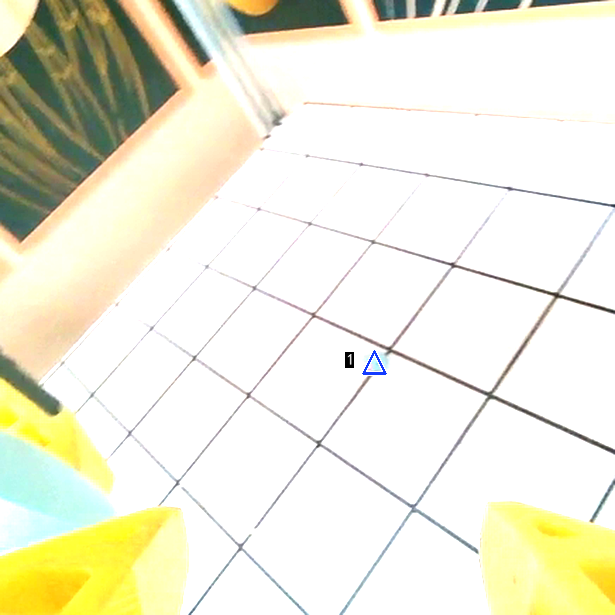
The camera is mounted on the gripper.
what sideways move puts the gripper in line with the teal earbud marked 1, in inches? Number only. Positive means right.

1.7

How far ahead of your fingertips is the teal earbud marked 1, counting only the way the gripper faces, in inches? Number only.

13.6

